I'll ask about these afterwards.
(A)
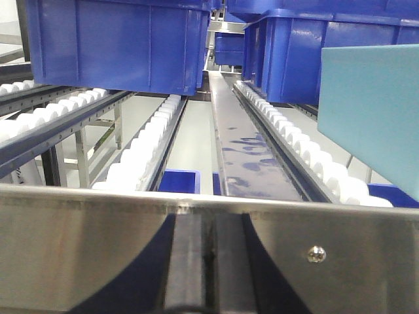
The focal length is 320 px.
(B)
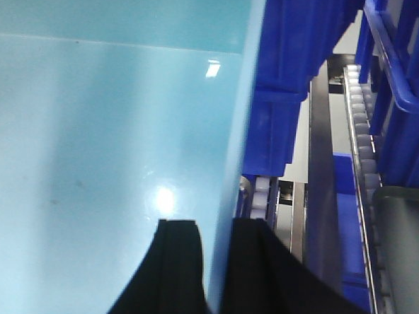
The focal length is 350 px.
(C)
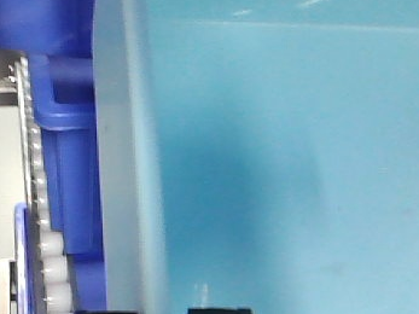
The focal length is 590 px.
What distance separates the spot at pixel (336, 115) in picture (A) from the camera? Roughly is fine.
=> 395 mm
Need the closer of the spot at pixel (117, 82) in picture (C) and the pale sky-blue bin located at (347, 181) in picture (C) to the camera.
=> the spot at pixel (117, 82) in picture (C)
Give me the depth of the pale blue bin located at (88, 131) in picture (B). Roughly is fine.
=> 226 mm
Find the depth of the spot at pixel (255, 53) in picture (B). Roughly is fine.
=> 139 mm
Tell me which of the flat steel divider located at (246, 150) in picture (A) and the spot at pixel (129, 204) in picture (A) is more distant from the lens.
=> the flat steel divider located at (246, 150) in picture (A)
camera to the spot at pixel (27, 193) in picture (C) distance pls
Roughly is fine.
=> 623 mm
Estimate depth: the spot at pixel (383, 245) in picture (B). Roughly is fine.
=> 457 mm
